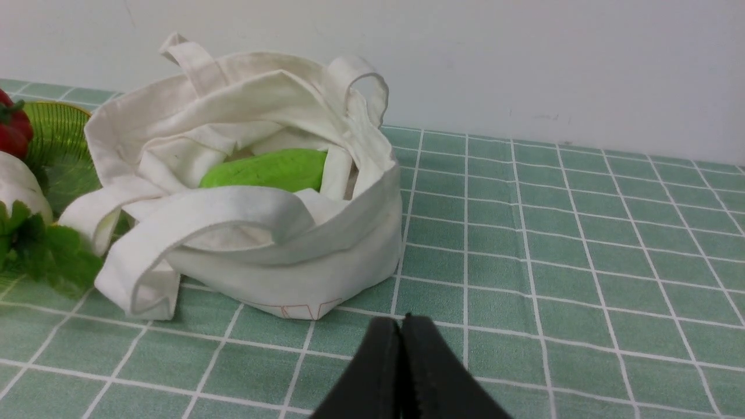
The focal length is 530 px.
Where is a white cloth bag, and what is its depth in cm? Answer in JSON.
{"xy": [286, 249], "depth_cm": 29.1}
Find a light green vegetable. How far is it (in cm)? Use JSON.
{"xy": [286, 169], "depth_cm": 41.5}
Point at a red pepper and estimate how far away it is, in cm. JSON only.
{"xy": [16, 131], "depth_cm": 40.5}
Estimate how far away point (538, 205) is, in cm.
49.9
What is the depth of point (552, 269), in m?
0.424
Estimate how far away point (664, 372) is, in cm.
9.2
